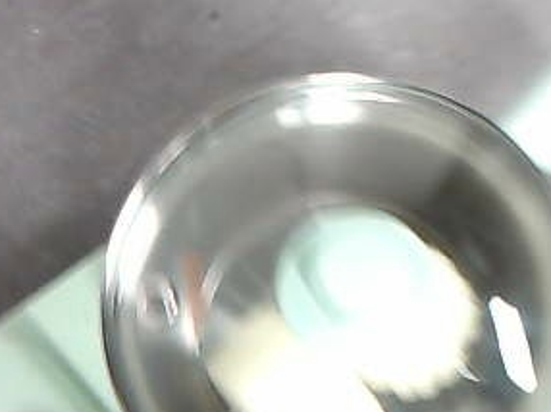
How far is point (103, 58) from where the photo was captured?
1.524 feet

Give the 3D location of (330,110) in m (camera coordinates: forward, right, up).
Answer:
(0.299, 0.019, 0.032)

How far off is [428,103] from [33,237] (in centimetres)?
22.4

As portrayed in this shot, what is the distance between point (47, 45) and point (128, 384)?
0.24 m

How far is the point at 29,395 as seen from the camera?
1.069 ft

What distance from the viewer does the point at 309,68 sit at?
0.46m

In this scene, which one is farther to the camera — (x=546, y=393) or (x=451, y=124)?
(x=451, y=124)

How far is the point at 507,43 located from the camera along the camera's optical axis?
464mm

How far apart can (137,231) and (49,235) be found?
6.46 inches

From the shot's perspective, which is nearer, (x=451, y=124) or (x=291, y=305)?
(x=291, y=305)

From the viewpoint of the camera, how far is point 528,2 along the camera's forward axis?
1.544ft

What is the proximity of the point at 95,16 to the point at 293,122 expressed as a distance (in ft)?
0.68

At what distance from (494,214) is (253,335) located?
9.2cm

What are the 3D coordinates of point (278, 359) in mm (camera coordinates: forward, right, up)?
(293, 1, -51)

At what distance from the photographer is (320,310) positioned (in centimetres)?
25.3

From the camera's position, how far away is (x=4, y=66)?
464 millimetres

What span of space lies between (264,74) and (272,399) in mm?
218

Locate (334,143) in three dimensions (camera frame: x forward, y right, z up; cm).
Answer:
(30.4, 2.0, 2.2)

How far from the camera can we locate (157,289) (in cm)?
29.0

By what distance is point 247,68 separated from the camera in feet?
1.52
